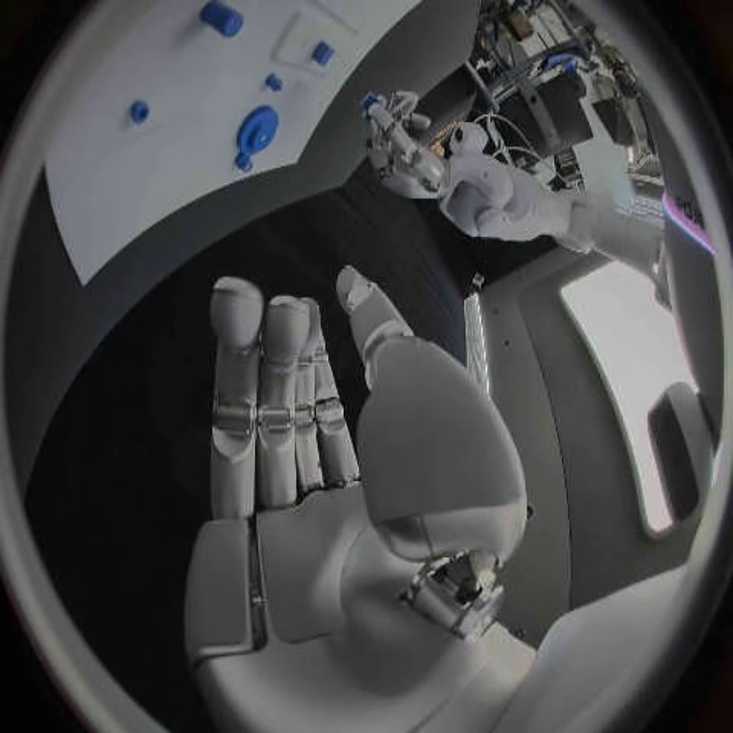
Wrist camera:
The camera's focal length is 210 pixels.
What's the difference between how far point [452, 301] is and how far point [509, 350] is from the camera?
It's 0.62 metres farther away.
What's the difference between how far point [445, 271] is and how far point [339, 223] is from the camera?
It's 1.40 metres farther away.
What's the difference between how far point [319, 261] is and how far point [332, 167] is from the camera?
It's 0.43 metres farther away.
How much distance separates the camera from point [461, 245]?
Its depth is about 2.53 metres.
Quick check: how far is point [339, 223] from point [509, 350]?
I get 1.88 metres.
